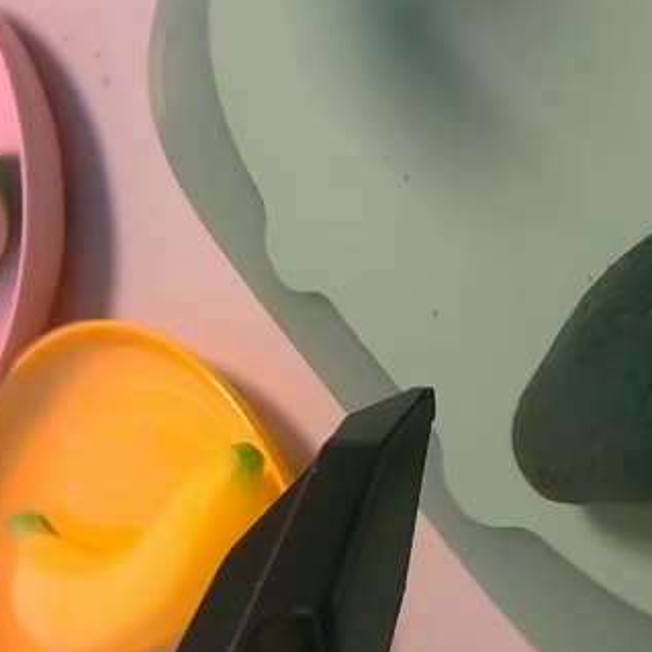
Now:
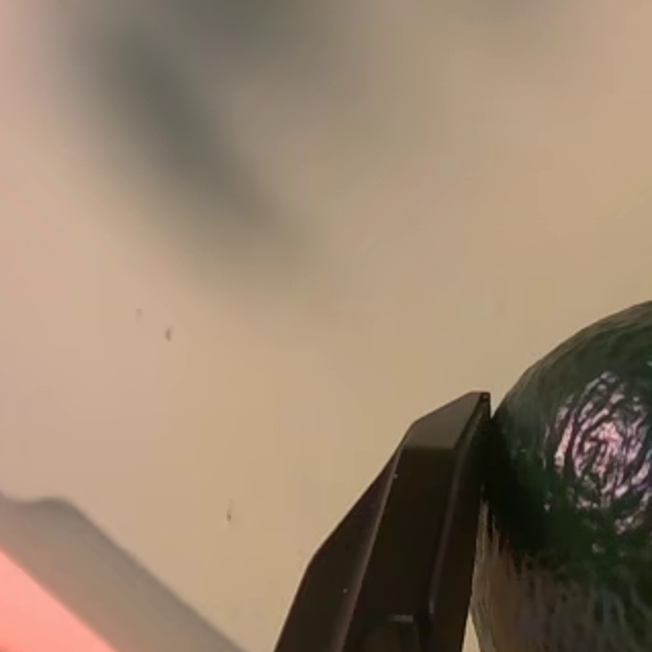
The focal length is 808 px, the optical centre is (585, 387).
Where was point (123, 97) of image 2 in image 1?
out of view
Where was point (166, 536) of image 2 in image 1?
[387, 330]
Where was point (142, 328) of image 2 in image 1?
[388, 170]
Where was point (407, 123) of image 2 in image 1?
[602, 20]
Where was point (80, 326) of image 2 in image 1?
[346, 164]
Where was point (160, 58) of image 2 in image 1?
out of view
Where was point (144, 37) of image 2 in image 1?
out of view
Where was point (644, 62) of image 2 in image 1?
out of view
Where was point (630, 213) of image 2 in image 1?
out of view
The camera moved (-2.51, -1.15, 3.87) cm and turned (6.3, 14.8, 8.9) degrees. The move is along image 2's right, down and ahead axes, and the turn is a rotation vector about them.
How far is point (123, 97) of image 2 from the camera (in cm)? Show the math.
In image 1: out of view, so can't triangulate
Estimated depth ≈ 18.8 cm
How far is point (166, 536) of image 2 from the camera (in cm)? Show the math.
In image 1: (387, 330)
Lens distortion: small
Corrected for the turn = (387, 330) rotated by (-6.3, -14.8, -8.9) degrees = (145, 470)
Disparity in y = 470 − 536 = -66 px
Pixels from centre = 470 − 387 = 83 px
Depth = (focal length × move down − pixels from centre × move ahead) / disparity = (808 × (-1.15) − 83 × 3.87) / (-66) = (-929.2 − 321.21) / (-66) = -1250.41 / (-66) = 18.9 cm
